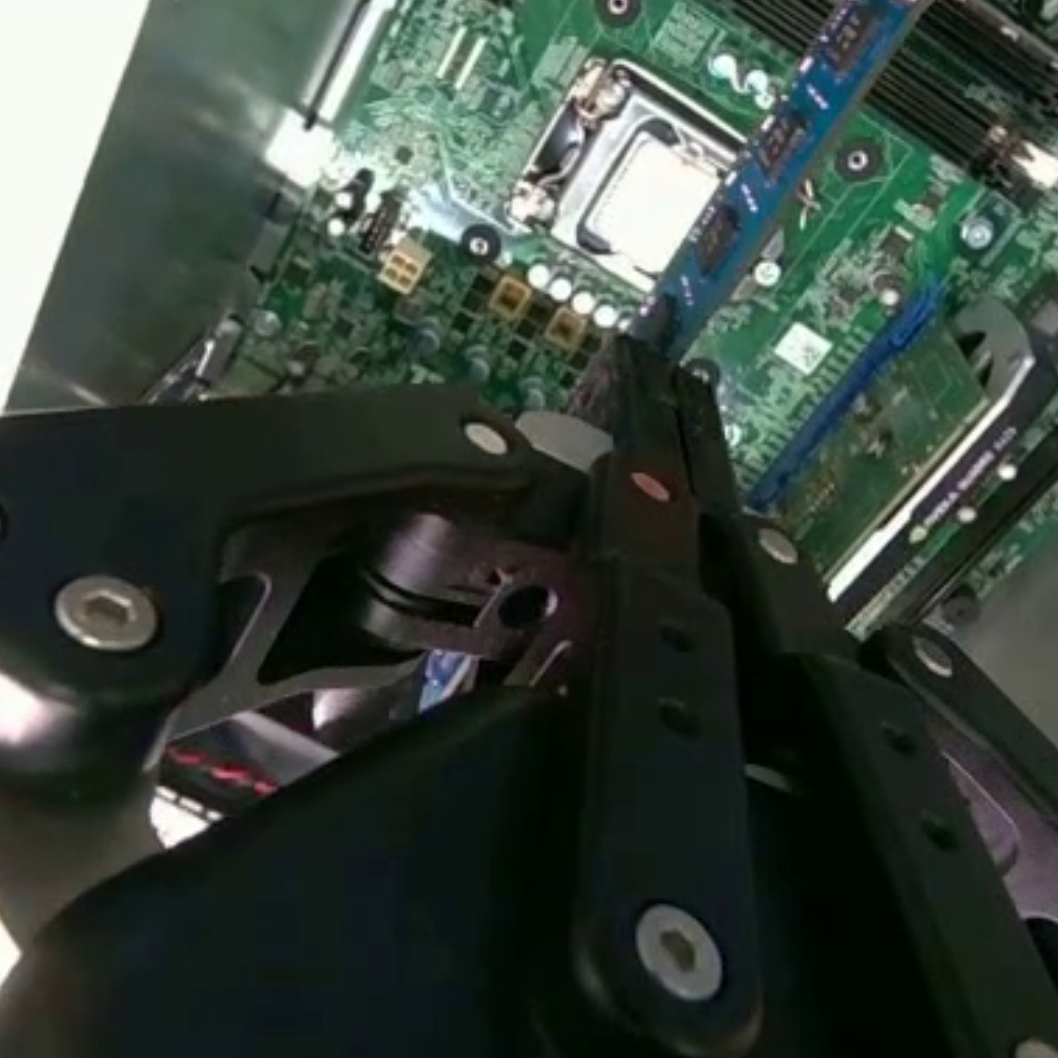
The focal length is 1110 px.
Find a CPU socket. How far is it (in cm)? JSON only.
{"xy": [628, 166], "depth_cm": 29.7}
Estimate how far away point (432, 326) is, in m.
0.330
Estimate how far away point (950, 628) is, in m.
0.362
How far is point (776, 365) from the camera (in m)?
0.326
